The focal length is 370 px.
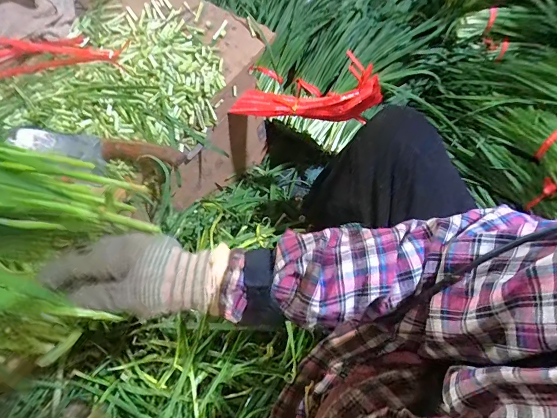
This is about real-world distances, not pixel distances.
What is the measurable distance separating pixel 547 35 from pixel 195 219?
854mm

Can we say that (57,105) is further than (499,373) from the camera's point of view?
Yes

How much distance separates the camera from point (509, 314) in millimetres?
240

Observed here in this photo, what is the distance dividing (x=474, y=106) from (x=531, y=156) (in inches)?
5.52

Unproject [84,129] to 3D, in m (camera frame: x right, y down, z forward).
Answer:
(-0.297, -0.122, 0.564)

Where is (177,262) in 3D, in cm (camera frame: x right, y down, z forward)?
(-8.4, 4.4, 30.6)

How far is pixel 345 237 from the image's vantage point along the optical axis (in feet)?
1.16

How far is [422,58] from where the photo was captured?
77.1 cm

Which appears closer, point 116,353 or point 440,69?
point 116,353

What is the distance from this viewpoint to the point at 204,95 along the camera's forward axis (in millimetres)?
608

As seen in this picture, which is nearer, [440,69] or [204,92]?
[204,92]

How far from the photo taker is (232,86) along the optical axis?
2.073 ft

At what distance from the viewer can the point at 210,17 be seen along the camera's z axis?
0.69 m

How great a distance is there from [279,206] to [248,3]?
20.95 inches

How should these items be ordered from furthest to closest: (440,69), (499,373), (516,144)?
(440,69) → (516,144) → (499,373)

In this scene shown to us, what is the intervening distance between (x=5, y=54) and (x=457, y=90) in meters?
0.87

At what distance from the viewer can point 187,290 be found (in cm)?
29.9

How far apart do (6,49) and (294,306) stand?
28.09 inches

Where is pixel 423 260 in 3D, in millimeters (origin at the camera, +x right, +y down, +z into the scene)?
(117, 41, 297)

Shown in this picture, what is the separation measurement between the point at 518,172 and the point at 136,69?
0.71 metres

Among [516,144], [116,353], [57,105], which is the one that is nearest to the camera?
[116,353]

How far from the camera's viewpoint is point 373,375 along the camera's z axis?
1.187 feet

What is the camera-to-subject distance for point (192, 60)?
638mm
